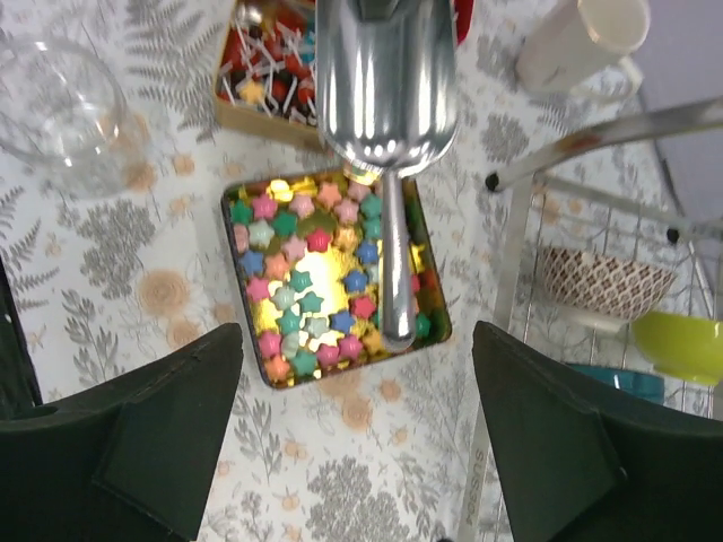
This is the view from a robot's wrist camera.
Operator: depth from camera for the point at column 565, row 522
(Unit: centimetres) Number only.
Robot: 8.1
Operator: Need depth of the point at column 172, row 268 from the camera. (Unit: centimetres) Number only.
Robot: 38.7
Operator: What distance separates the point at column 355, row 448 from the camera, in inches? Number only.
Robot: 16.4
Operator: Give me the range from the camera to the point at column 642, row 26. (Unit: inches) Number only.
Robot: 16.3
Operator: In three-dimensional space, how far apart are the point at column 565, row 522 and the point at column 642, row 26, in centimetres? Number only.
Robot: 49.2
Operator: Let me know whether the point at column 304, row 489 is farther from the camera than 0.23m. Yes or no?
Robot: yes
